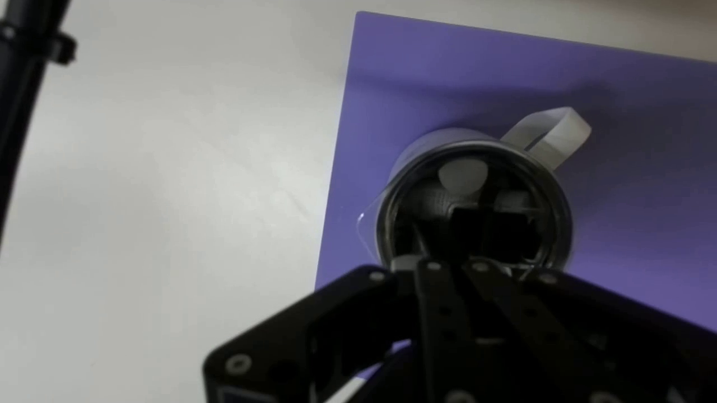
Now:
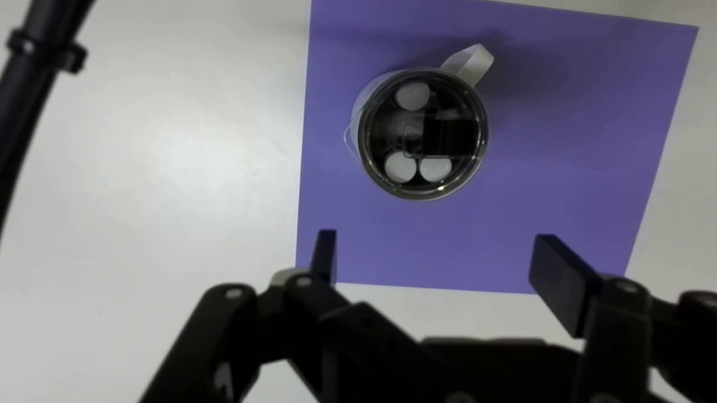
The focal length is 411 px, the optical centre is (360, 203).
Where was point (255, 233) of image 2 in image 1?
[262, 303]
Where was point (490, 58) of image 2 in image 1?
[586, 129]
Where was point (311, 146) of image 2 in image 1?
[337, 210]
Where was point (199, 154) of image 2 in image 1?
[208, 205]
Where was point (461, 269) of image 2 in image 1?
hidden
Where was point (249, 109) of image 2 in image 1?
[269, 160]
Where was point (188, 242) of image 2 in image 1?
[187, 302]
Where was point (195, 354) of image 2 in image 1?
on the gripper
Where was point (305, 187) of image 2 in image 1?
[325, 258]
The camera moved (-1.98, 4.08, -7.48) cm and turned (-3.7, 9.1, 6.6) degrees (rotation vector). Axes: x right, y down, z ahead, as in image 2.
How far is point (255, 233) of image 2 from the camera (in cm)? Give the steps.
In image 1: (262, 303)
Lens distortion: small
Without the rotation = (262, 303) rotated by (3.7, -9.1, -6.6) degrees = (203, 294)
Disparity in y = 294 - 233 = 61 px
Pixels from centre = 294 - 203 = 91 px
Depth = (focal length * move down - pixels from centre * move ahead) / disparity = (411 * 4.08 - 91 * (-7.48)) / 61 = (1676.88 - (-680.68)) / 61 = 2357.56 / 61 = 38.6 cm
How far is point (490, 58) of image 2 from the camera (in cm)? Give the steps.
In image 1: (586, 129)
Lens distortion: small
Without the rotation = (586, 129) rotated by (3.7, -9.1, -6.6) degrees = (499, 87)
Disparity in y = 87 - 58 = 29 px
Pixels from centre = 87 - 203 = -116 px
Depth = (focal length * move down - pixels from centre * move ahead) / disparity = (411 * 4.08 - (-116) * (-7.48)) / 29 = (1676.88 - 867.68) / 29 = 809.2 / 29 = 27.9 cm
